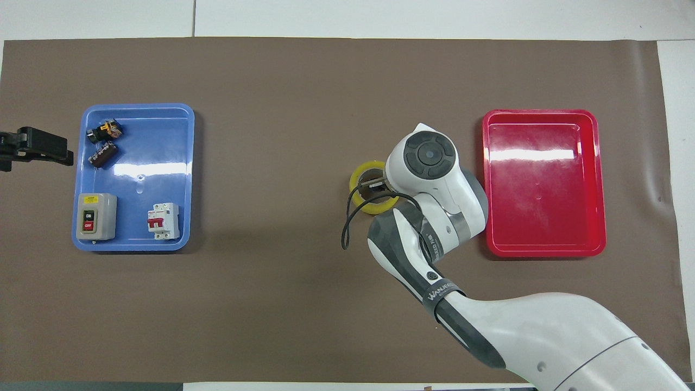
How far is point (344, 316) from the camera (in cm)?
82.8
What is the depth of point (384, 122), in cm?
87.8
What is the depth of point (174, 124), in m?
0.874
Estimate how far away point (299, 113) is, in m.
0.881
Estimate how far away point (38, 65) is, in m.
0.901
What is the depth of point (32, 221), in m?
0.849
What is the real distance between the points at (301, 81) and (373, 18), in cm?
24.1
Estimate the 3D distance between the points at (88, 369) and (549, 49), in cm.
127.5
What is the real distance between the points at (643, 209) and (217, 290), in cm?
98.5
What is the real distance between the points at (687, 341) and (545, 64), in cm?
69.3
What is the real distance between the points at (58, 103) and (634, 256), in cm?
138.6
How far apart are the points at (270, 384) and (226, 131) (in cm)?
58.2
